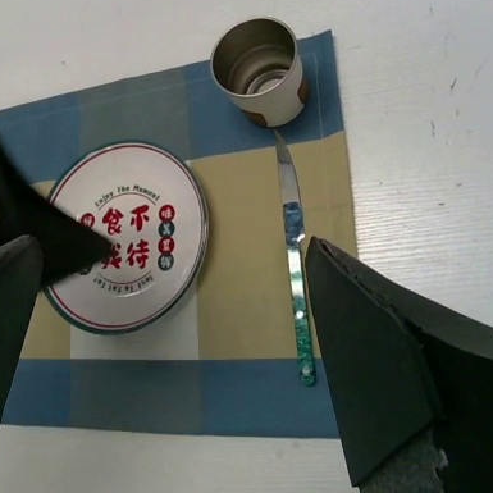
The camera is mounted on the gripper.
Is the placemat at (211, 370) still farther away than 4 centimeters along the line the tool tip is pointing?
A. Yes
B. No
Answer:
A
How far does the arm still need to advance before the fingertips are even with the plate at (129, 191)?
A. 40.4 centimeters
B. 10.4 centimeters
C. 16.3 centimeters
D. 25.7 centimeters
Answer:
D
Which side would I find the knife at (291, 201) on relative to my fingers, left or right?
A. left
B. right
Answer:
B
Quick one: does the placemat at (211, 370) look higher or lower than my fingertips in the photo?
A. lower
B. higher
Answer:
A
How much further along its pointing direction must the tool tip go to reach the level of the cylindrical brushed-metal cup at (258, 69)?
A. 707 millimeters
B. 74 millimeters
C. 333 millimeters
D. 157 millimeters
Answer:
C
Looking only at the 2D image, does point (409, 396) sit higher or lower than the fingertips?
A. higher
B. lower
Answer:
B
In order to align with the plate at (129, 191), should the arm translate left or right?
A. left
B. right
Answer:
A
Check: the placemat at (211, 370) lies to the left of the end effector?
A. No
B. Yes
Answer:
A
